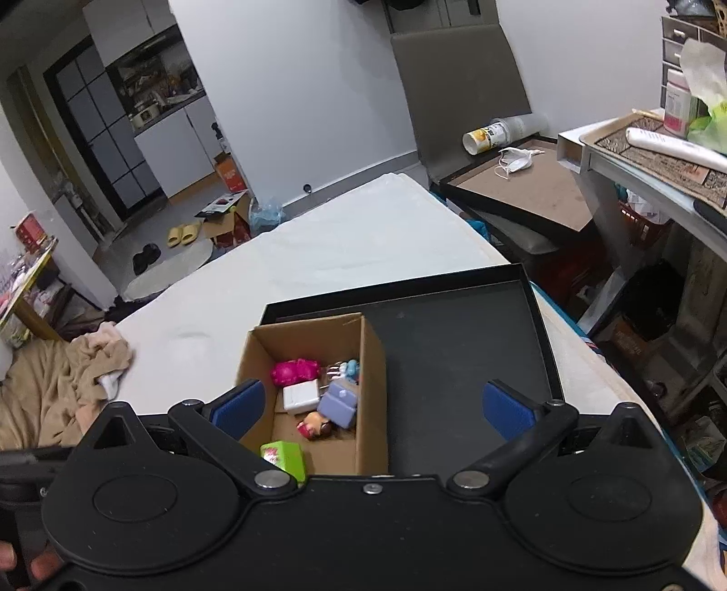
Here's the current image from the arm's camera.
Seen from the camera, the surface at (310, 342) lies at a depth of 16.7 inches.
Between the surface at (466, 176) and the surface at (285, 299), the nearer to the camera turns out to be the surface at (285, 299).
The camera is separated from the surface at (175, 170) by 89.3 inches.
